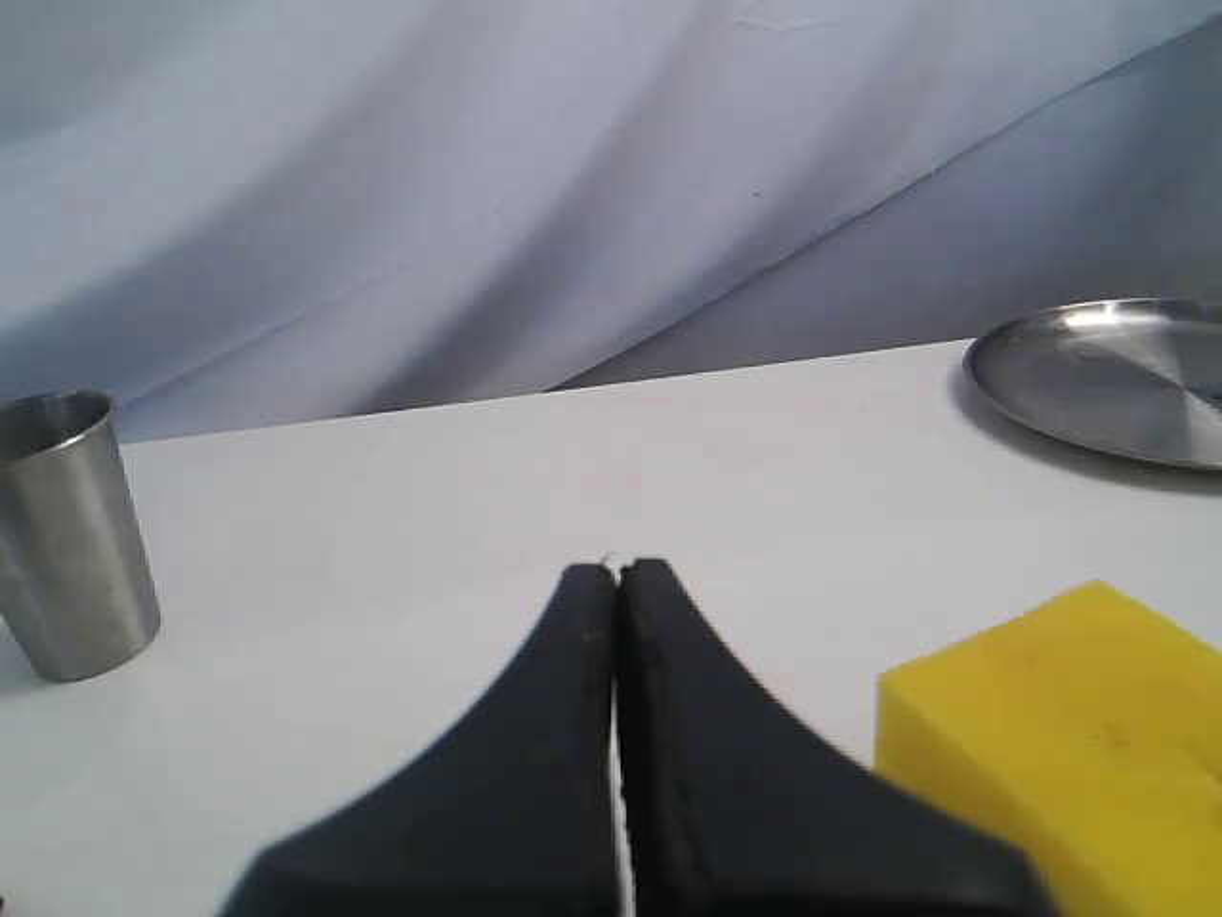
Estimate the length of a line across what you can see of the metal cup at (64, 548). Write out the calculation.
Actual size ≈ 13.6 cm
Endpoints: (29, 398), (95, 675)
Size in the image = √((95 - 29)² + (675 - 398)²) = 285 px
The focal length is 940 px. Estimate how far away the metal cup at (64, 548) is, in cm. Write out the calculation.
Depth = focal length · actual size / size in the image = 940 · 13.6 / 285 = 44.9 cm
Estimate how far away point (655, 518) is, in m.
0.518
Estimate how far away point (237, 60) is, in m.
0.716
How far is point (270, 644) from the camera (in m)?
0.458
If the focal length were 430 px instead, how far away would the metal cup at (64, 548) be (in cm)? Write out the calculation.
Depth = focal length · actual size / size in the image = 430 · 13.6 / 285 = 20.5 cm
